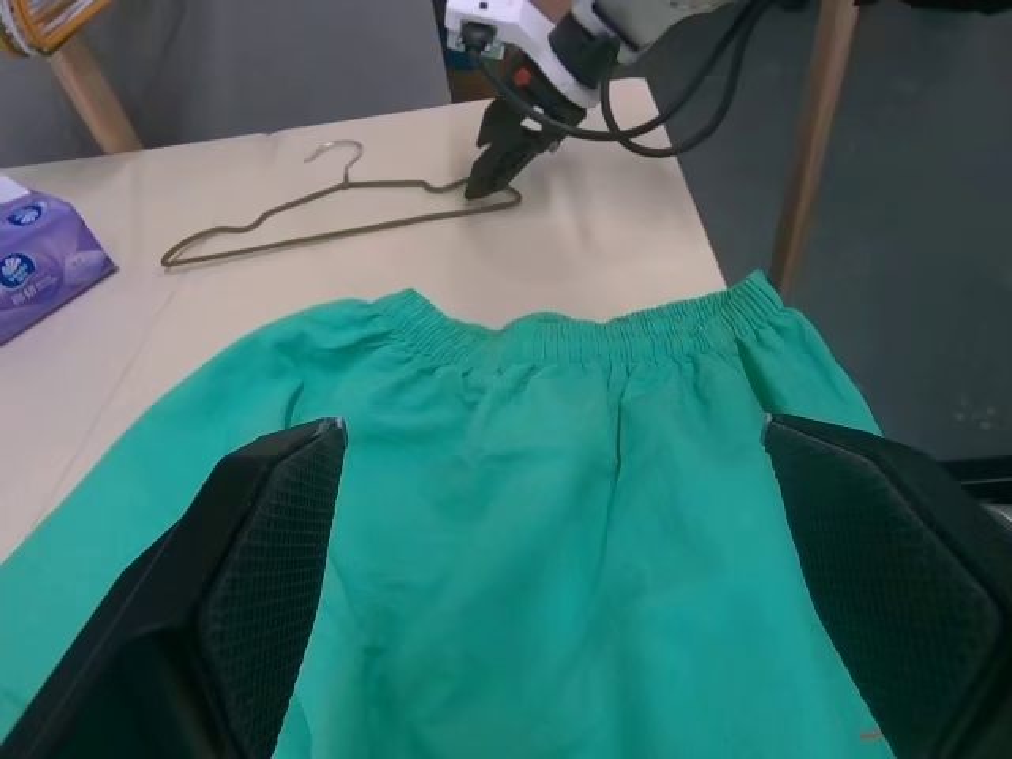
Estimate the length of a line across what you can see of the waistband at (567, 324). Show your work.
Physical size: about 20.1 cm
Opposite edges: (394, 334), (784, 313)
Size in the image = sqrt((784 - 394)^2 + (334 - 313)^2) = 391 px
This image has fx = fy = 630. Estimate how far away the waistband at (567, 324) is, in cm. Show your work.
Depth = focal length * physical size / size in the image = 630 * 20.1 / 391 = 32.4 cm
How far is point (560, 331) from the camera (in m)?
0.329
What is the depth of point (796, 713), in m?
0.184
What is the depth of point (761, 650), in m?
0.199
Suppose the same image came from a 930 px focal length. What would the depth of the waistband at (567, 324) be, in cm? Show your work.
Depth = focal length * physical size / size in the image = 930 * 20.1 / 391 = 47.8 cm
